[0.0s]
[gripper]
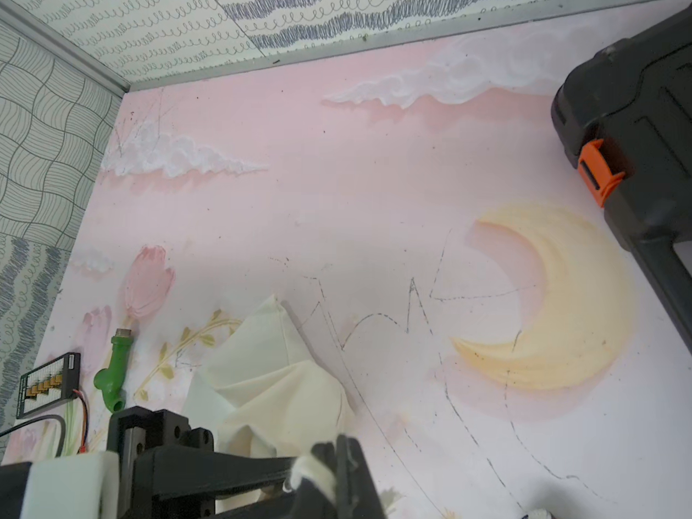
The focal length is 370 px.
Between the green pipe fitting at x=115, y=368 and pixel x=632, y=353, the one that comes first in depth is pixel x=632, y=353.
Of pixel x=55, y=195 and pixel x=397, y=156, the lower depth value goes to pixel x=397, y=156.
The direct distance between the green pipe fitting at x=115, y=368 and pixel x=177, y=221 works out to 0.217 metres.
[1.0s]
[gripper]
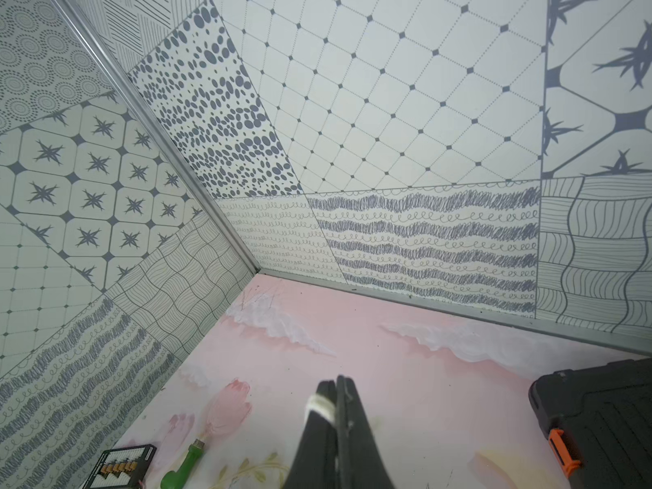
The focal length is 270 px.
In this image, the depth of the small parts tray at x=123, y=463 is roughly 0.594 metres.
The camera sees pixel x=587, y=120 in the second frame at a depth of 0.282 metres.
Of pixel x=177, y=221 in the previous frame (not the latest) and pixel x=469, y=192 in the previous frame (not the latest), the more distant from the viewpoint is pixel x=177, y=221 in the previous frame (not the latest).
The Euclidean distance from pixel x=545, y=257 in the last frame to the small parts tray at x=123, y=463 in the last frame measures 0.882 metres.
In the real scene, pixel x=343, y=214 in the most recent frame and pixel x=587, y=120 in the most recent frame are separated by 0.386 metres, point to point.
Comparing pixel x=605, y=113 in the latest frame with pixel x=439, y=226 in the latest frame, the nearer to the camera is pixel x=605, y=113 in the latest frame.
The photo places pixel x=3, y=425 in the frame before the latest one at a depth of 0.666 metres.
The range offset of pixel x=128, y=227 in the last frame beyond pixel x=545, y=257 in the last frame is 0.301 metres.
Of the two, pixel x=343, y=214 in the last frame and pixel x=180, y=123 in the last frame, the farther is pixel x=180, y=123 in the last frame.
